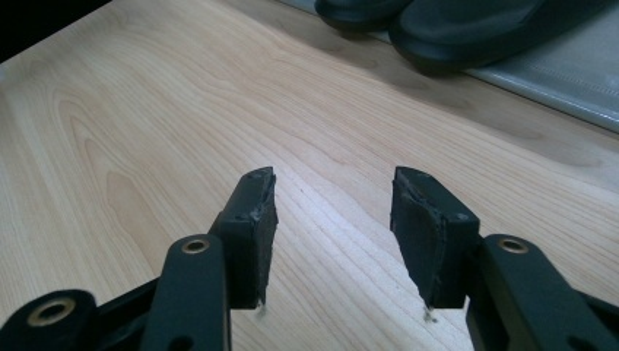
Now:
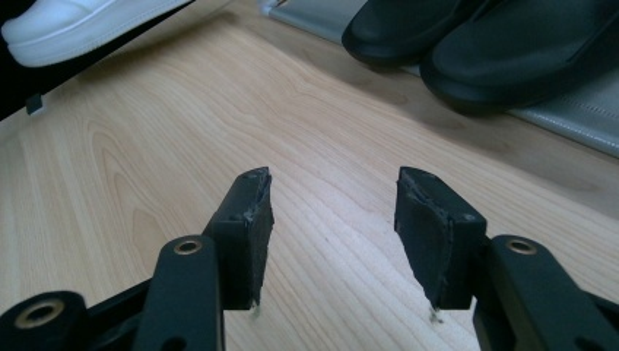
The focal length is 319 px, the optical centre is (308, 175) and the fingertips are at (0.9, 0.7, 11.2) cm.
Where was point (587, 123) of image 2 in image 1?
[535, 80]
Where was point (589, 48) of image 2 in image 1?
[537, 11]
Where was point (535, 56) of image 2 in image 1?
[491, 18]
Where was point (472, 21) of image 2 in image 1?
out of view
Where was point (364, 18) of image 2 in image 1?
out of view
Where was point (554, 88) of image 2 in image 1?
[507, 48]
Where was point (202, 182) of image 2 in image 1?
[177, 144]
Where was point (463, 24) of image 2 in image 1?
out of view
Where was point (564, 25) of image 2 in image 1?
out of view
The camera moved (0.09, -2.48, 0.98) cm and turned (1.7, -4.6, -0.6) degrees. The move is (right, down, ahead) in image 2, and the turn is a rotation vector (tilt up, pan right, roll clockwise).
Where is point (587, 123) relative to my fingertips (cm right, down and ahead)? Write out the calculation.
Match in image 1: (535, 80)
Lens distortion: small
With the camera's turn undone = (535, 80) rotated by (-1.7, 4.6, 0.6) degrees = (575, 87)
Parallax in y = 87 - 123 = -36 px
Pixels from centre = 87 - 175 = -88 px
Depth = (focal length * move down - pixels from centre * move ahead) / parallax = (319 * (-2.48) - (-88) * 0.98) / (-36) = (-791.12 - (-86.24)) / (-36) = -704.88 / (-36) = 19.6 cm
Right of the camera: about 17.4 cm
Down from the camera: about -3.2 cm
Offset = (right, down, depth) - fingertips = (17.4, -3.2, 19.6) - (0.9, 0.7, 11.2) = (16.5, -3.9, 8.4) cm
Between the fingers? no
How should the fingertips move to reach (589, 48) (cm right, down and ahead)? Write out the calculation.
Match in image 1: (537, 11)
Lens distortion: small
With the camera's turn undone = (537, 11) rotated by (-1.7, 4.6, 0.6) degrees = (576, 15)
Parallax in y = 15 - 48 = -33 px
Pixels from centre = 15 - 175 = -160 px
Depth = (focal length * move down - pixels from centre * move ahead) / parallax = (319 * (-2.48) - (-160) * 0.98) / (-33) = (-791.12 - (-156.8)) / (-33) = -634.32 / (-33) = 19.2 cm
Right of the camera: about 17.1 cm
Down from the camera: about -7.7 cm
Offset = (right, down, depth) - fingertips = (17.1, -7.7, 19.2) - (0.9, 0.7, 11.2) = (16.2, -8.4, 8.0) cm
Between the fingers? no
